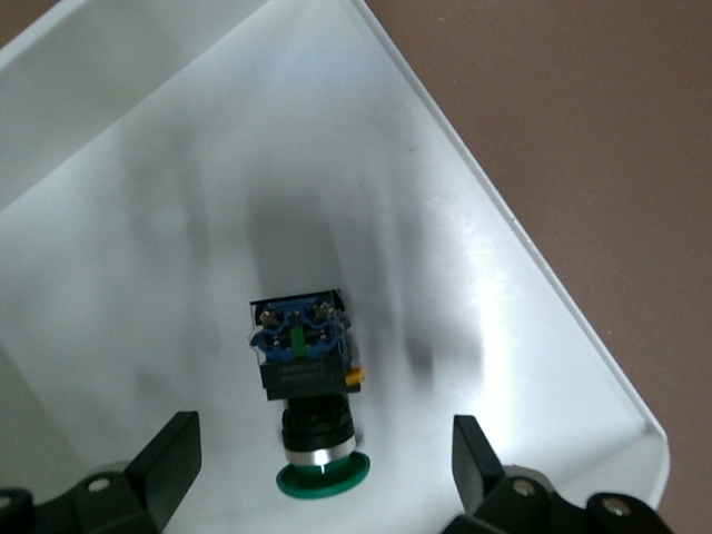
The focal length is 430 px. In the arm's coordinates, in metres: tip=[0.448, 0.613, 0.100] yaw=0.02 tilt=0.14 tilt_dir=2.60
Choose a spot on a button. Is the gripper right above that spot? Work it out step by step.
Button: pixel (306, 384)
Spot straight below the gripper: (331, 422)
Gap right in the image ≈ -0.009 m
Gap up in the image ≈ 0.015 m
Image right, in the arm's axes = (cos(yaw), sin(yaw)) = (cos(0.02), sin(0.02)) = (1.000, 0.020)
Image up, in the arm's axes = (-sin(yaw), cos(yaw)) = (-0.020, 1.000)
Move = gap right × image right + gap up × image up = -0.009 × (1.000, 0.020) + 0.015 × (-0.020, 1.000) = (-0.009, 0.015) m
New position = tip + move = (0.448, 0.613) + (-0.009, 0.015) = (0.439, 0.628) m
Distance to move = √((-0.009)² + 0.015²) = 0.017 m
Lined up (within 0.02 m)? 0.017 < 0.02, so yes
